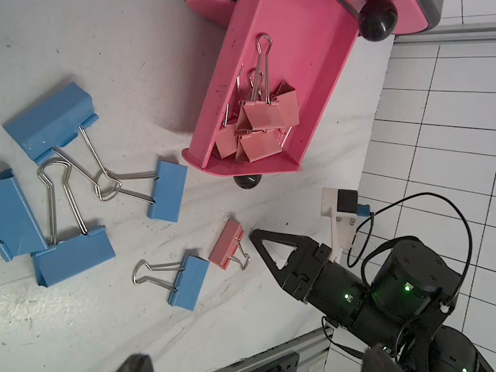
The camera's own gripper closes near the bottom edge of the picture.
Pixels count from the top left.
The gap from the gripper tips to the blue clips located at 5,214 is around 7.4 inches.
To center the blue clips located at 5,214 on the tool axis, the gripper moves 5.9 inches to the left and 0.9 inches down.
